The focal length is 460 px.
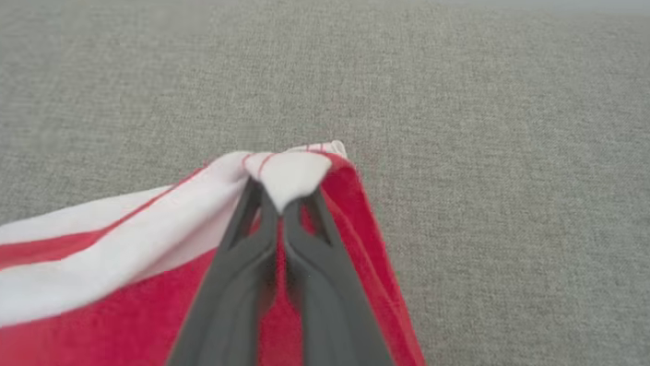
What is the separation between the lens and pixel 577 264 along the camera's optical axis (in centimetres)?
15.3

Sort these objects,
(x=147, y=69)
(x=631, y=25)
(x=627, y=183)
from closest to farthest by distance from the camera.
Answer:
(x=627, y=183)
(x=147, y=69)
(x=631, y=25)

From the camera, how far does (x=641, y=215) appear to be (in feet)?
0.53

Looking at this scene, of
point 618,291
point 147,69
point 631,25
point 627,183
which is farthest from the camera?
point 631,25

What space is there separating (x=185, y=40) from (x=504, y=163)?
147mm

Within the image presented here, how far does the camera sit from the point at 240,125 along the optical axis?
17.8 centimetres

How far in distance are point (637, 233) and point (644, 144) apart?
4.1 centimetres

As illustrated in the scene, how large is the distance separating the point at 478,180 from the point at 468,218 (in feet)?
0.06

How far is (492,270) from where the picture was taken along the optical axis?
0.494 ft

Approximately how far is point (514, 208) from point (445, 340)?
54 mm

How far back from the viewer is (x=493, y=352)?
0.14 meters

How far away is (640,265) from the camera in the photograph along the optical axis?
153mm

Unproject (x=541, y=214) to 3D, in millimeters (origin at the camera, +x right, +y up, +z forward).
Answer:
(76, -11, 161)

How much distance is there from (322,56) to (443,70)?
0.175ft

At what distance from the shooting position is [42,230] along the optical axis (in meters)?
0.15

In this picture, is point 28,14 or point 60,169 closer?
point 60,169

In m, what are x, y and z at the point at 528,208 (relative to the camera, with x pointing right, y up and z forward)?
(0.072, -0.009, 0.162)

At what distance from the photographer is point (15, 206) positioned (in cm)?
15.6

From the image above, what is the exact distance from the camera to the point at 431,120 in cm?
18.2

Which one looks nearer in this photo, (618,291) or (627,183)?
(618,291)

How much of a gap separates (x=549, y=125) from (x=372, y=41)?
83mm

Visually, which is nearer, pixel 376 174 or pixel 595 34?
pixel 376 174

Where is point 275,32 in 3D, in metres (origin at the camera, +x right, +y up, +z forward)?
(-0.023, 0.070, 0.206)
